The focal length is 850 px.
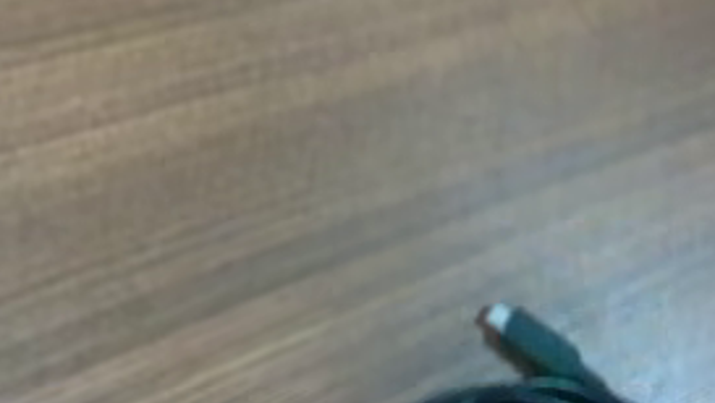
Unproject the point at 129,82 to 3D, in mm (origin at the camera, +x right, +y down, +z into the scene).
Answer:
(-70, -36, 257)

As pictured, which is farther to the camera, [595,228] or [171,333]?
[595,228]

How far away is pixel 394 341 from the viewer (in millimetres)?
251

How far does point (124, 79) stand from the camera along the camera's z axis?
257mm

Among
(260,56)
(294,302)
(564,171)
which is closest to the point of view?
(294,302)

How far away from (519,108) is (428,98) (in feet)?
0.116

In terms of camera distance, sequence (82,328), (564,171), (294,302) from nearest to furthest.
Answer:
(82,328) < (294,302) < (564,171)

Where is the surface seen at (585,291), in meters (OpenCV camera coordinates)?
(0.074, 0.029, 0.280)

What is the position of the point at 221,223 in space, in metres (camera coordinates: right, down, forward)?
(-0.040, 0.006, 0.248)

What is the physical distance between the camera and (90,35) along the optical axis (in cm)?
26.0

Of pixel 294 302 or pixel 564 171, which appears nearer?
pixel 294 302

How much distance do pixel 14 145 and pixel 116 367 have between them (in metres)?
0.071

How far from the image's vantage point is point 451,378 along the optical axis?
0.827 feet

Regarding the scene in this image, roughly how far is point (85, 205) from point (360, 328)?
8.6cm

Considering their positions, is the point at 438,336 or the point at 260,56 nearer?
the point at 438,336

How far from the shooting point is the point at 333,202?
263mm

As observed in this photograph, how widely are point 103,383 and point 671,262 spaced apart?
7.58 inches

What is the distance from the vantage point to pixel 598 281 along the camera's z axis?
0.283 meters

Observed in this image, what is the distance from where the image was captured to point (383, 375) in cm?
24.6

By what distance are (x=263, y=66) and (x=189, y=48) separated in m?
0.024

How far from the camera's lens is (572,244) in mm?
286

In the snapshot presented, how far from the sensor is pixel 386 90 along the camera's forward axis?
0.288m

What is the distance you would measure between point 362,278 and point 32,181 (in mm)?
99
